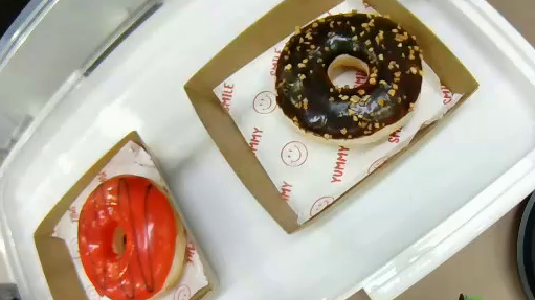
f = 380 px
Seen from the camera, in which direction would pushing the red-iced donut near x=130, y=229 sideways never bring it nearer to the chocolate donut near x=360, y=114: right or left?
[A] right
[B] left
B

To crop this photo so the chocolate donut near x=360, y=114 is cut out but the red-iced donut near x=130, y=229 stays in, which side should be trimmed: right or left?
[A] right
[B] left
A

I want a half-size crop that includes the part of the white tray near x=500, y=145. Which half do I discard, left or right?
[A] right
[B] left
B

